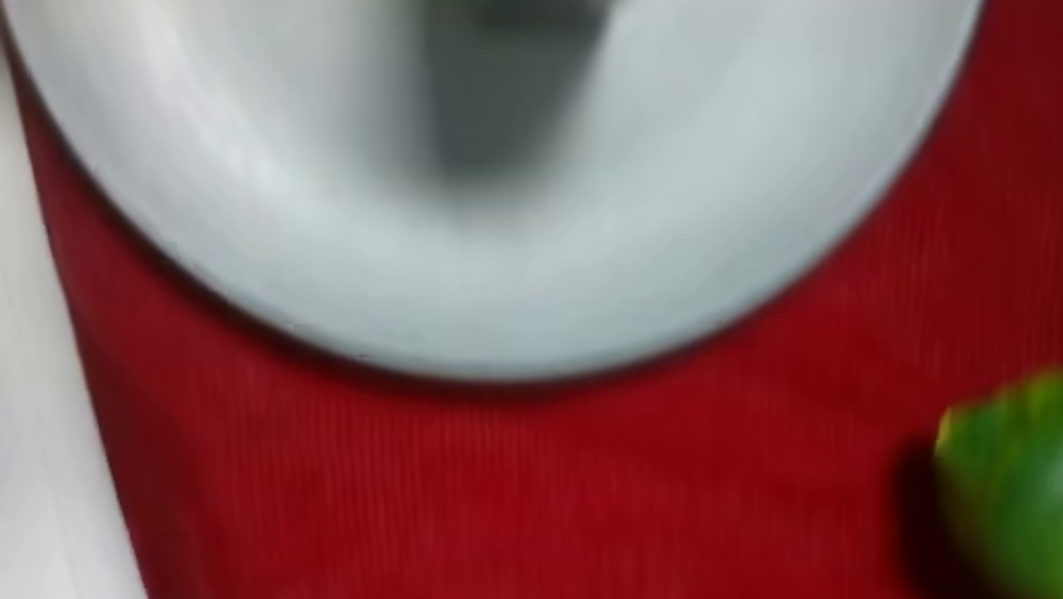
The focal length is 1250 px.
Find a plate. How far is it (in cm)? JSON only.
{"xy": [422, 191], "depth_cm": 29.5}
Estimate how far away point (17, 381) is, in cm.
46.5
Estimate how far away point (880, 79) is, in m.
0.292
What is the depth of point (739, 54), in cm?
29.5
